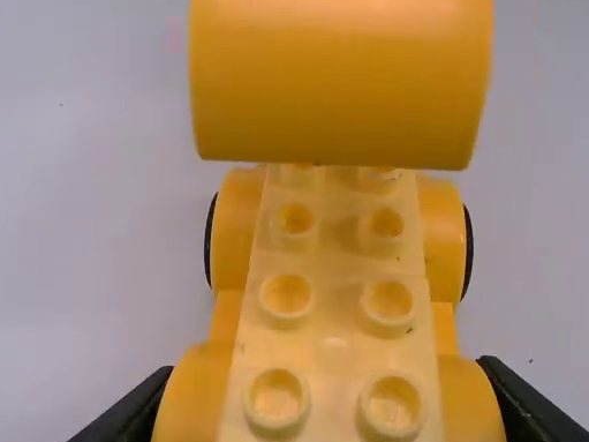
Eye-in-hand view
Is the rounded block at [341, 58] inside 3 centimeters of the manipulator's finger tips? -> No
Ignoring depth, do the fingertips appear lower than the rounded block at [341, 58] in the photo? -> Yes
